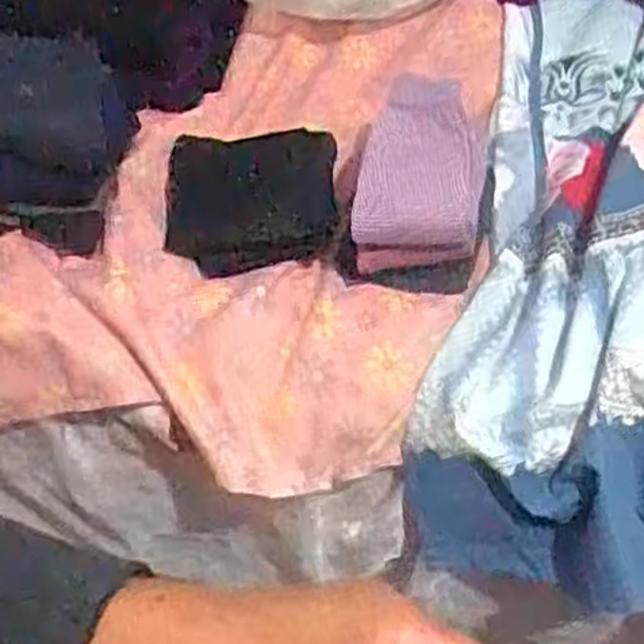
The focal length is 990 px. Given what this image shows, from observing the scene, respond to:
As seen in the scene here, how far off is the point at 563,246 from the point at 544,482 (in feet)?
0.516

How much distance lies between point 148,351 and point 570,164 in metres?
0.320

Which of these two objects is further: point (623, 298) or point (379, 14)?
point (379, 14)

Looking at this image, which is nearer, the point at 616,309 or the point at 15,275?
the point at 616,309

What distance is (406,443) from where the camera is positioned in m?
0.616

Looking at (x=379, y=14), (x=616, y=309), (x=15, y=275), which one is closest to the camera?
(x=616, y=309)

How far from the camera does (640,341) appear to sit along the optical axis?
1.919 ft

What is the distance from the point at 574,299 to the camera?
617mm

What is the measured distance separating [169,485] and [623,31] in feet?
1.612

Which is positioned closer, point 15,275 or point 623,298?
point 623,298

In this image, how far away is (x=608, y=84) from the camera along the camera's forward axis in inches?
28.78

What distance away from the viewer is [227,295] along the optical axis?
666 mm

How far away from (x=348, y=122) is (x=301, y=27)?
90 mm

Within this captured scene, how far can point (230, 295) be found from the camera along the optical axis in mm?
666

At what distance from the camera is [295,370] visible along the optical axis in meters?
0.642

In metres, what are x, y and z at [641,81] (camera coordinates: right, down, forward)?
(0.237, -0.178, 0.717)

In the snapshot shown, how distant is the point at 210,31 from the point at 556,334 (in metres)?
0.373

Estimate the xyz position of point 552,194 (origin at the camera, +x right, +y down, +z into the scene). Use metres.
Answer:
(0.161, -0.089, 0.679)

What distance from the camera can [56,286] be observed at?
0.669 meters

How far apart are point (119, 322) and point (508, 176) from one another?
0.942ft

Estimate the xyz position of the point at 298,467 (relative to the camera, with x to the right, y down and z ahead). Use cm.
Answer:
(-1.5, 9.2, 63.2)

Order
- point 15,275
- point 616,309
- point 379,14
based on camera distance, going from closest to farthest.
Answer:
point 616,309 < point 15,275 < point 379,14

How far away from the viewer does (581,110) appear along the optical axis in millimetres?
725
